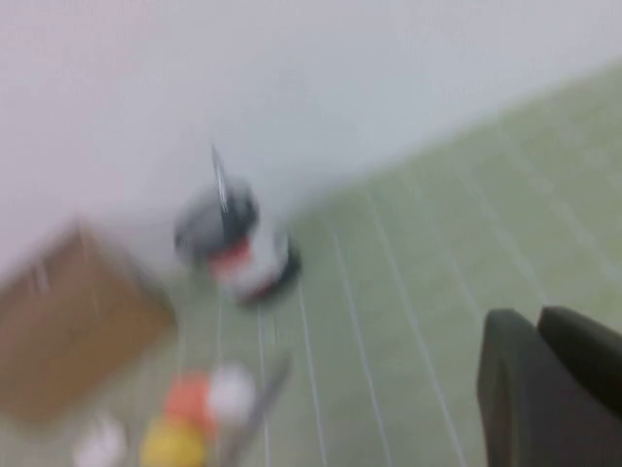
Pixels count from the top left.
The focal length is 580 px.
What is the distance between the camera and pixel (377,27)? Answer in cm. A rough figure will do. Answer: I'd say 53 centimetres.
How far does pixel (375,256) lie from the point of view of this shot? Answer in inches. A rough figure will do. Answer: Looks like 22 inches.
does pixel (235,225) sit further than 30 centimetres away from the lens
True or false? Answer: true
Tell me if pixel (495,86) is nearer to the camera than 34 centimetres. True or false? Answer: false
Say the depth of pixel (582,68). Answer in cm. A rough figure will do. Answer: The camera is 55 centimetres from pixel (582,68).
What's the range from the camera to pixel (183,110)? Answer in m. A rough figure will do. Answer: 0.58 metres.
